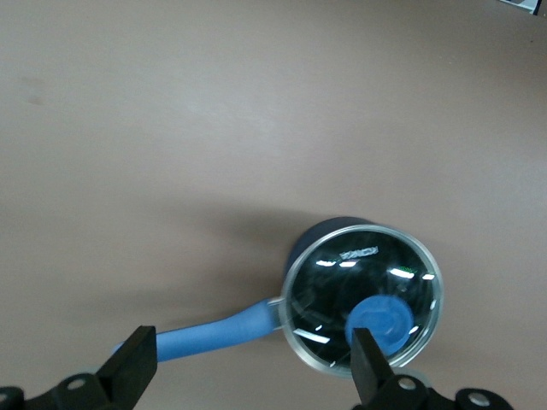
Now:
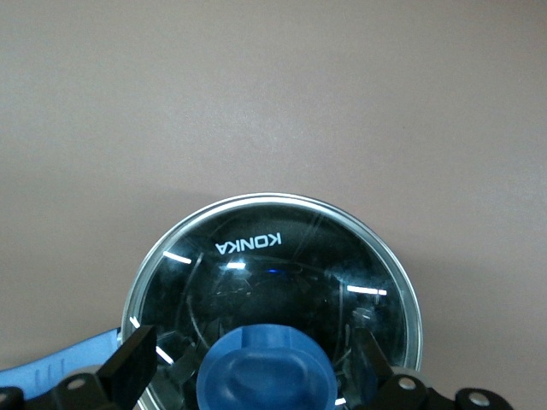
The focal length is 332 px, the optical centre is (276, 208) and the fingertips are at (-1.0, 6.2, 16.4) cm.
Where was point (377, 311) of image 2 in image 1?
[422, 288]
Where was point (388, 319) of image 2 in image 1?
[424, 289]
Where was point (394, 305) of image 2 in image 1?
[429, 285]
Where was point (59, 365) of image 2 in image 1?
[236, 325]
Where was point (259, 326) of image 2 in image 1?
[376, 297]
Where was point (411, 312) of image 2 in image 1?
[437, 289]
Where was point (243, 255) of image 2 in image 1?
[354, 259]
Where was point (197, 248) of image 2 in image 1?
[326, 252]
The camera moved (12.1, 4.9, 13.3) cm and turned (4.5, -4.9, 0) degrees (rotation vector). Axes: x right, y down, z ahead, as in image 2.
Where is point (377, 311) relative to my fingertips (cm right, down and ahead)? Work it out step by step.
Match in image 1: (422, 288)
Lens distortion: small
With the camera's turn undone = (422, 288) rotated by (-4.5, 4.9, 0) degrees = (461, 320)
Shift in x = 461 - 377 = 84 px
Pixels from centre = 461 - 276 = 185 px
Depth = (focal length × move right - pixels from centre × move ahead) / shift = (332 × 12.1 - 185 × 13.3) / 84 = (4017.2 - 2460.5) / 84 = 1556.7 / 84 = 18.5 cm
Right of the camera = (x - centre x) × depth / focal length = (377 - 276) × 18.5 / 332 = 5.6 cm
Down from the camera = (y - centre y) × depth / focal length = (311 - 208) × 18.5 / 332 = 5.7 cm
From the fingertips = (right, down, depth) - fingertips = (5.6, 5.7, 18.5) - (-1.0, 6.2, 16.4) = (6.6, -0.5, 2.1) cm
Between the fingers? no
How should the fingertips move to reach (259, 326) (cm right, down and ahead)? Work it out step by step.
Match in image 1: (376, 297)
Lens distortion: small
With the camera's turn undone = (376, 297) rotated by (-4.5, 4.9, 0) degrees = (411, 329)
Shift in x = 411 - 259 = 152 px
Pixels from centre = 411 - 276 = 135 px
Depth = (focal length × move right - pixels from centre × move ahead) / shift = (332 × 12.1 - 135 × 13.3) / 152 = (4017.2 - 1795.5) / 152 = 2221.7 / 152 = 14.6 cm
Right of the camera = (x - centre x) × depth / focal length = (259 - 276) × 14.6 / 332 = -0.7 cm
Down from the camera = (y - centre y) × depth / focal length = (326 - 208) × 14.6 / 332 = 5.2 cm
From the fingertips = (right, down, depth) - fingertips = (-0.7, 5.2, 14.6) - (-1.0, 6.2, 16.4) = (0.3, -1.0, -1.8) cm
Between the fingers? maybe
